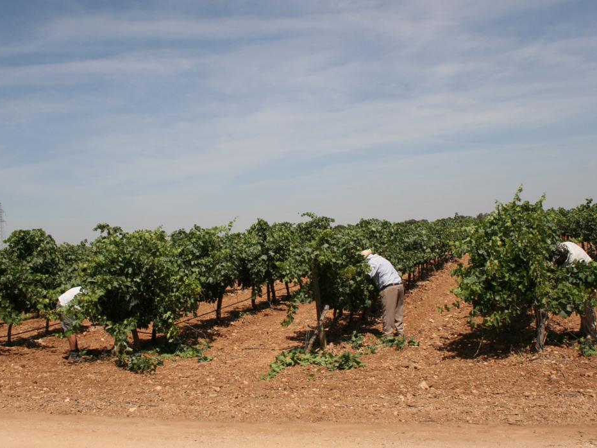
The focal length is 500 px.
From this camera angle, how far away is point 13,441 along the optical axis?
570cm

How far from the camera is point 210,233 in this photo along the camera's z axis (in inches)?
475

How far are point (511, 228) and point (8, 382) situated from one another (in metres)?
8.61

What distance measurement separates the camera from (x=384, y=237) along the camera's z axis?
1405cm

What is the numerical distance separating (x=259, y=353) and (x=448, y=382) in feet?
13.4

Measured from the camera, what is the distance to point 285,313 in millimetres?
15377

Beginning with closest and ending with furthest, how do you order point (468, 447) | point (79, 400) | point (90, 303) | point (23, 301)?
point (468, 447) < point (79, 400) < point (90, 303) < point (23, 301)

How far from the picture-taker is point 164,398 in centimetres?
711

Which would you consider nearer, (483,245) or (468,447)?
(468,447)

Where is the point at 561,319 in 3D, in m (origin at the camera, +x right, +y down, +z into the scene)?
(5.33, 1.94, 10.23)

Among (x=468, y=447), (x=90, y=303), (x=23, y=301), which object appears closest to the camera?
(x=468, y=447)

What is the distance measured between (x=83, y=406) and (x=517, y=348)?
6.68m

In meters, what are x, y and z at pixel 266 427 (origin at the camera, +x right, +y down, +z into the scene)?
(-0.38, 2.43, 5.91)

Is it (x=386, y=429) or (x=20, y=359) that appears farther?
(x=20, y=359)

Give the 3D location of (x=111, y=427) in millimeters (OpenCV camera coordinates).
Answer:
(-2318, 2520, 6088)

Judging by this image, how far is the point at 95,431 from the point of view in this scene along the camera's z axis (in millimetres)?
5955

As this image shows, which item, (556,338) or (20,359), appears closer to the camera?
(556,338)

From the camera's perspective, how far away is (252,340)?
37.8ft

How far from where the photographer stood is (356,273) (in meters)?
9.66

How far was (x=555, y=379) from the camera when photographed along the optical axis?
6.73 meters

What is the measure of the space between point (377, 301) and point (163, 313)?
5.67 m

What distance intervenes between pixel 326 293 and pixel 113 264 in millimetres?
4102

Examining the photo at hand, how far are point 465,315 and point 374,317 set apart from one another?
7.89ft
